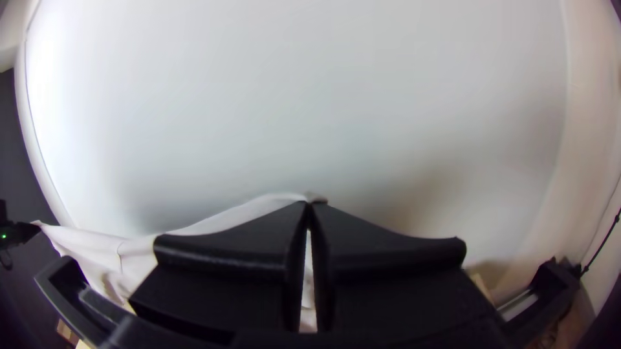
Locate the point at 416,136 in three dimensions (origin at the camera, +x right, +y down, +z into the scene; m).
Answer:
(0.137, -0.014, 0.260)

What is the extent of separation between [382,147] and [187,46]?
266 millimetres

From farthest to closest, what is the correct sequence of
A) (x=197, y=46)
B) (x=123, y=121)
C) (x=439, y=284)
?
1. (x=123, y=121)
2. (x=197, y=46)
3. (x=439, y=284)

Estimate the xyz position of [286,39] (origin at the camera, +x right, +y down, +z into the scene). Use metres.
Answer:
(-0.024, -0.113, 0.213)

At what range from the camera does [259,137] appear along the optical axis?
0.259m

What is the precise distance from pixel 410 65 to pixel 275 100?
159 mm

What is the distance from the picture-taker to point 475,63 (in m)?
0.215

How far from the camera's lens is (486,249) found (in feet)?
1.288

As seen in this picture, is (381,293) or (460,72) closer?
(381,293)

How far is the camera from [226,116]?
0.247 m

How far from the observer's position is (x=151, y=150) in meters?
0.264

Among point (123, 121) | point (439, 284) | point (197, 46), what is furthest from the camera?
point (123, 121)

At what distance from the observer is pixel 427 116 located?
0.248 meters

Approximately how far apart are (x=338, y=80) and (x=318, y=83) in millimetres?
22

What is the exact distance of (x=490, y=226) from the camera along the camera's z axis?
35.3cm

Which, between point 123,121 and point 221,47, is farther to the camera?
point 123,121

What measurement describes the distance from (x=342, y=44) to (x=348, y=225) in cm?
20.1

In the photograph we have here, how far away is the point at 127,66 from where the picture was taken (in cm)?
21.2

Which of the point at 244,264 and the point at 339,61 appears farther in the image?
the point at 339,61

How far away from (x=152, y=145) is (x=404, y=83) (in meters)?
0.342

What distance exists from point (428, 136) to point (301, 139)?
0.164 metres

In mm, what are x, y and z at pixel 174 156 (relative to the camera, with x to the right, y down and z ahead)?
(-188, 13, 269)

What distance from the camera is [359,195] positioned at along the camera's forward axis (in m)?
0.297
